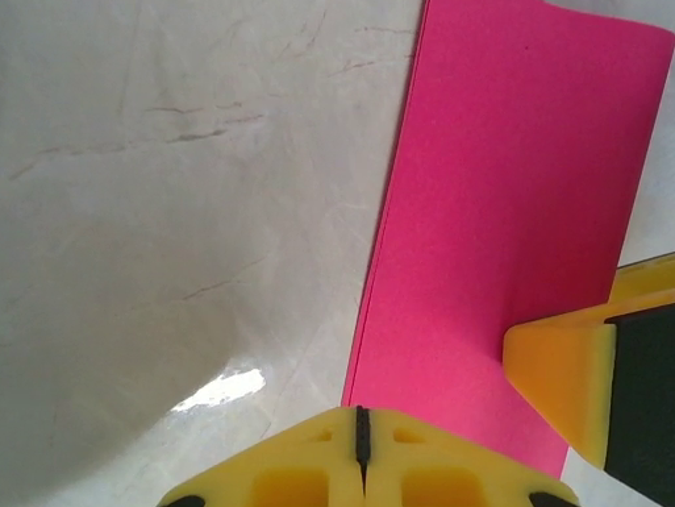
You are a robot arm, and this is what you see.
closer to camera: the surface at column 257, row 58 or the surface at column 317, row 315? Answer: the surface at column 257, row 58
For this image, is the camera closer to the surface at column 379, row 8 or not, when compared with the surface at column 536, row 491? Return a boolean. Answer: false
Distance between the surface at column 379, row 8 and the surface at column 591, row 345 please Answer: 9.0 centimetres
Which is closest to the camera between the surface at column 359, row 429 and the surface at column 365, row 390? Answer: the surface at column 359, row 429
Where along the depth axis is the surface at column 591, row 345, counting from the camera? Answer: 12.0 centimetres
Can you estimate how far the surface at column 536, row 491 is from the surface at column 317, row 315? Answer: 6.0 centimetres
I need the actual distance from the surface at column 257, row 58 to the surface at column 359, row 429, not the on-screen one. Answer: 6.4 centimetres
